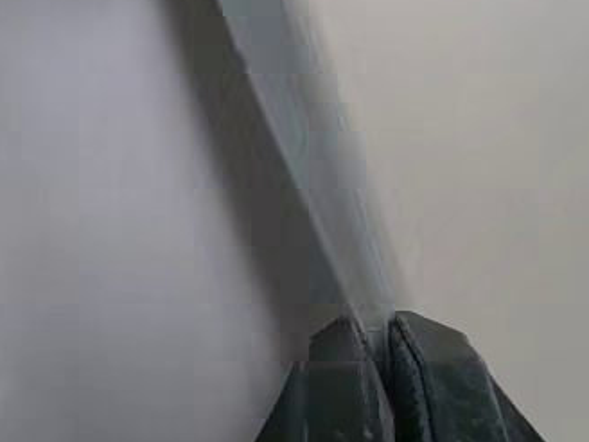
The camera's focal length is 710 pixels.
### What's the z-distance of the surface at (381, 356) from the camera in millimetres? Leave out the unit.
84

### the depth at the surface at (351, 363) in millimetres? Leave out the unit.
79

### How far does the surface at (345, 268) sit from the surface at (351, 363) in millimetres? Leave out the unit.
30

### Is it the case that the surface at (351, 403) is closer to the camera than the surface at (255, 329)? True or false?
True.

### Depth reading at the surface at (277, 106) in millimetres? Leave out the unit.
115

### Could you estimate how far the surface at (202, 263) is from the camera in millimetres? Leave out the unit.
112

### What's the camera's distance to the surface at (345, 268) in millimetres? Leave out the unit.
107

